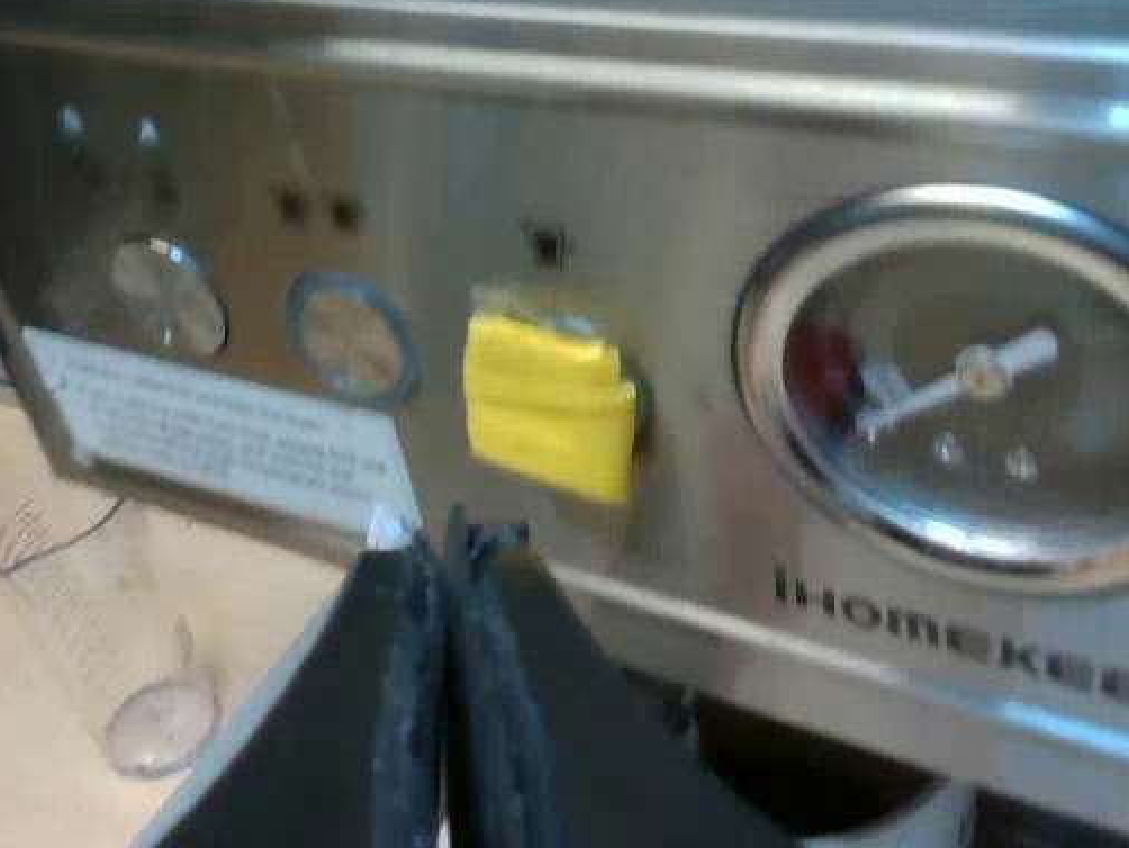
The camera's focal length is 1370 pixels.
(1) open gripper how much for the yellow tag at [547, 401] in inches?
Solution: 0.8
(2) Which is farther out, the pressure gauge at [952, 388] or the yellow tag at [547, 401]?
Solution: yellow tag
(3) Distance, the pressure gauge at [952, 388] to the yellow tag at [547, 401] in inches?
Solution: 1.7
